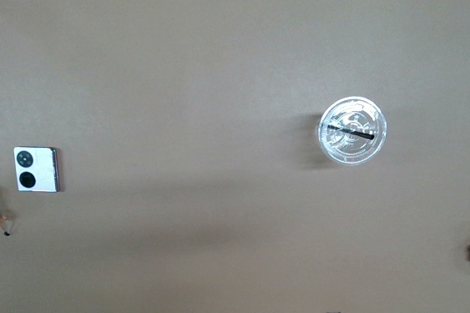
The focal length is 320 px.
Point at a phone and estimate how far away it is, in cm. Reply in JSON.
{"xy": [36, 169], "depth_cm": 61.0}
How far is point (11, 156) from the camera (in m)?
0.622
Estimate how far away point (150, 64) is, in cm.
58.3
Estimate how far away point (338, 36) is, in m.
0.568
